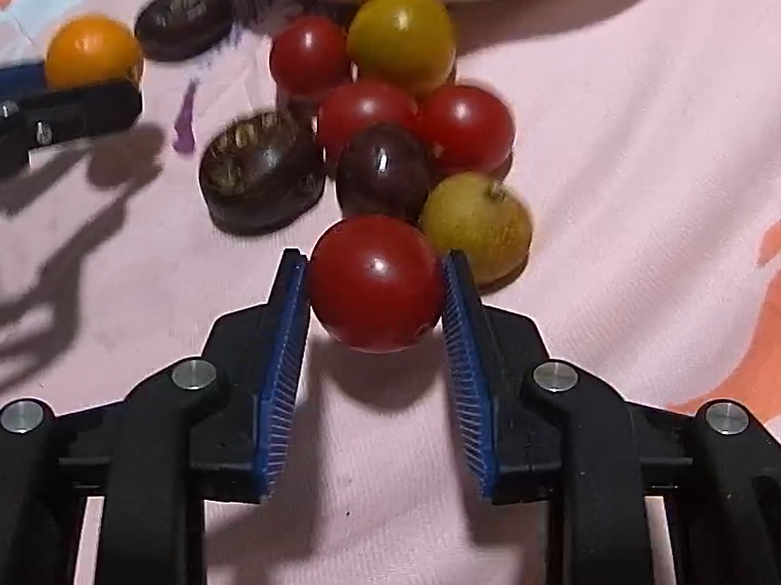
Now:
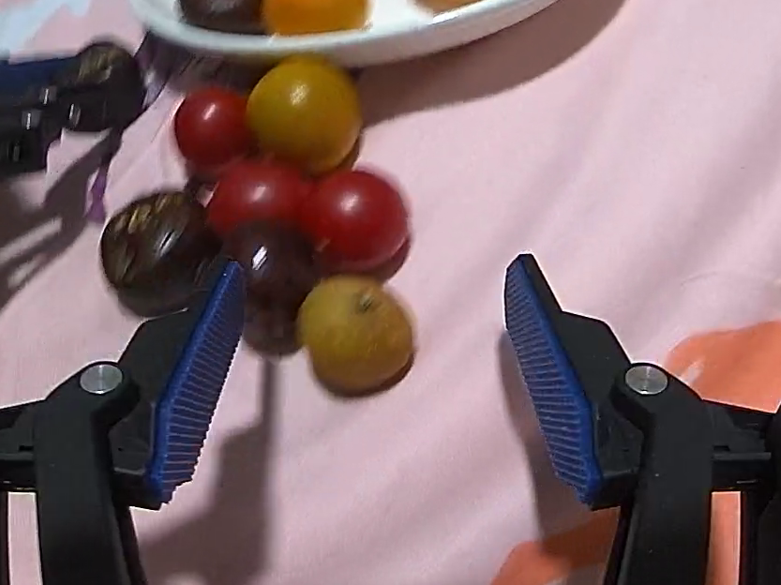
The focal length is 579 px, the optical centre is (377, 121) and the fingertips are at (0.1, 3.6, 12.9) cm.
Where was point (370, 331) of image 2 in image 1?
[501, 219]
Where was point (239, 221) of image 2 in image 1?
[351, 132]
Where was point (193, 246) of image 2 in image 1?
[302, 160]
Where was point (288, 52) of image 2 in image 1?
out of view
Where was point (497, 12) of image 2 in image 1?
out of view
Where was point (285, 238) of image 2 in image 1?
[405, 141]
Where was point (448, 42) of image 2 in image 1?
out of view
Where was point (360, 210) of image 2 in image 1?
[472, 117]
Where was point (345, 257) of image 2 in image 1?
[457, 163]
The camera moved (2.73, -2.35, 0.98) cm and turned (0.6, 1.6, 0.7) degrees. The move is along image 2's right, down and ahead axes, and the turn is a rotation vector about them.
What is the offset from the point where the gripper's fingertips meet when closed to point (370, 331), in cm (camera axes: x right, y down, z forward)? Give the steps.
Match in image 1: (501, 219)
Lens distortion: small
With the camera's turn undone = (501, 219) rotated by (-0.6, -1.6, -0.7) degrees = (486, 223)
Disparity in x = 486 - 370 = 116 px
Pixels from centre = 486 - 377 = 109 px
Depth = (focal length * move right - pixels from centre * move ahead) / disparity = (579 * 2.73 - 109 * 0.98) / 116 = (1580.67 - 106.82) / 116 = 1473.85 / 116 = 12.7 cm
Right of the camera ~ -0.2 cm
Down from the camera ~ 4.8 cm
Offset = (right, down, depth) - fingertips = (-0.2, 4.8, 12.7) - (0.1, 3.6, 12.9) = (-0.3, 1.2, -0.2) cm
Is that point where the fingertips would close? maybe
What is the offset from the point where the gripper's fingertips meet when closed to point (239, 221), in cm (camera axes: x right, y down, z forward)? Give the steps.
Match in image 1: (351, 132)
Lens distortion: small
With the camera's turn undone = (351, 132) rotated by (-0.6, -1.6, -0.7) degrees = (335, 139)
Disparity in x = 335 - 239 = 96 px
Pixels from centre = 335 - 377 = -42 px
Depth = (focal length * move right - pixels from centre * move ahead) / disparity = (579 * 2.73 - (-42) * 0.98) / 96 = (1580.67 - (-41.16)) / 96 = 1621.83 / 96 = 16.9 cm
Right of the camera = (x - centre x) * depth / focal length = (239 - 377) * 16.9 / 579 = -4.0 cm
Down from the camera = (y - centre y) * depth / focal length = (221 - 121) * 16.9 / 579 = 2.9 cm
Offset = (right, down, depth) - fingertips = (-4.0, 2.9, 16.9) - (0.1, 3.6, 12.9) = (-4.1, -0.7, 4.0) cm
Is that point where the fingertips would close? no
